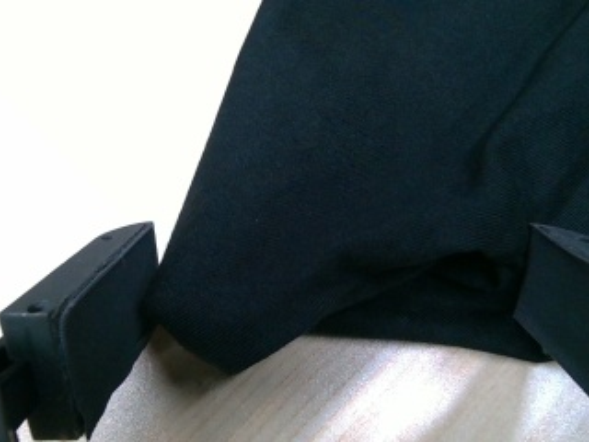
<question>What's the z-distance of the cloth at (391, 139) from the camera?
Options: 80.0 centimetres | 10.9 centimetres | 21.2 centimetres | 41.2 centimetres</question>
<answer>10.9 centimetres</answer>
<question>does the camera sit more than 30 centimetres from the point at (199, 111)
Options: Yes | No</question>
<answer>No</answer>
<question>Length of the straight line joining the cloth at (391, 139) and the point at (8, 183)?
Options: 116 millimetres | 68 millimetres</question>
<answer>116 millimetres</answer>
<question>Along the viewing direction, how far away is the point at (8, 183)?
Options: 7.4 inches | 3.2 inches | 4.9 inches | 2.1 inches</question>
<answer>4.9 inches</answer>
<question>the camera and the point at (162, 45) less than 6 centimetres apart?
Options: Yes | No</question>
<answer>No</answer>
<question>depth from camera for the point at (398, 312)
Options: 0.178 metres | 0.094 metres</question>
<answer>0.094 metres</answer>
